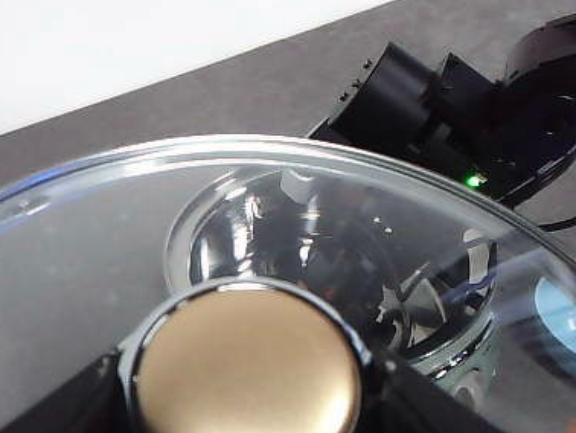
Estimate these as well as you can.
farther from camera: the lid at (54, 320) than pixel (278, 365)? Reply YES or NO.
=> YES
